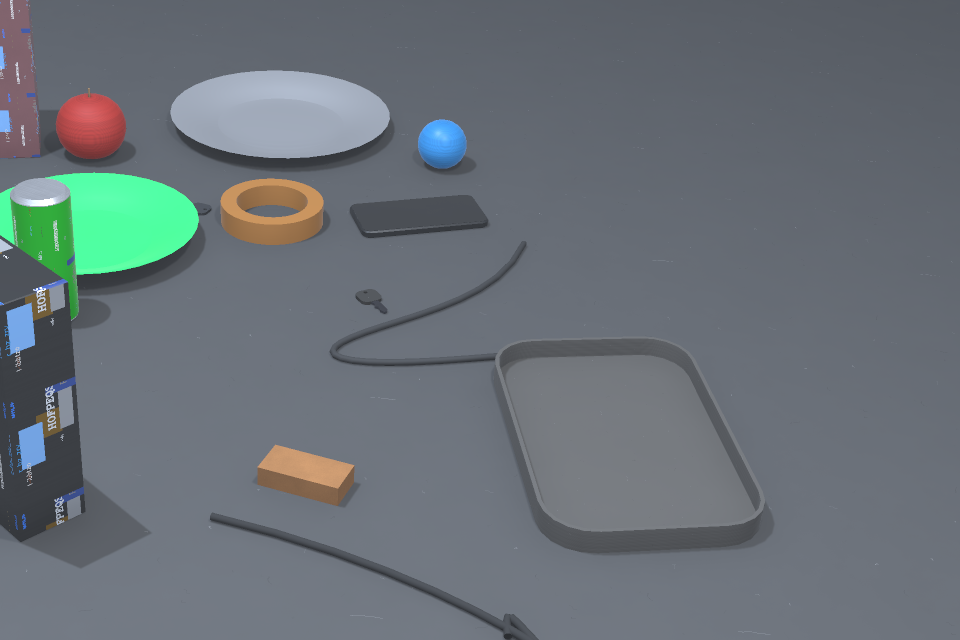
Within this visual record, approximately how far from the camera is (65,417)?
1171 millimetres

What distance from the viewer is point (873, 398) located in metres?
1.452

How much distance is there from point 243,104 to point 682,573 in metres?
0.962

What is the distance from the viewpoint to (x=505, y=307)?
154.9cm

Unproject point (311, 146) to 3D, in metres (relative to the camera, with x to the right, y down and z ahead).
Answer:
(-0.199, -0.205, 1.833)

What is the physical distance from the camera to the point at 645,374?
145.5 centimetres

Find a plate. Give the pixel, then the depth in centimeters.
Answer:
(119, 220), 164.1 centimeters

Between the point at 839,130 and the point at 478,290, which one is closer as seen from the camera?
the point at 478,290

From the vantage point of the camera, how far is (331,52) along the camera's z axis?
210.6cm

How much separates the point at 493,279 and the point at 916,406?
1.425 ft

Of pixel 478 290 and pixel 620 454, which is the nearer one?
pixel 620 454

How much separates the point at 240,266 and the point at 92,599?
0.514m

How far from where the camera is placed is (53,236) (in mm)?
1407

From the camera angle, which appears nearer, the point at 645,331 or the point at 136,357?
the point at 136,357

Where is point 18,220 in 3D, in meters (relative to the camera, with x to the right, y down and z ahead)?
(-0.416, -0.090, 1.400)

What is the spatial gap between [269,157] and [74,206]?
231mm

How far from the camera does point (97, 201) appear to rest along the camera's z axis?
1.666 m

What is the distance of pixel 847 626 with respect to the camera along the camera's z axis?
1174 mm

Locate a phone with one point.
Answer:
(418,216)
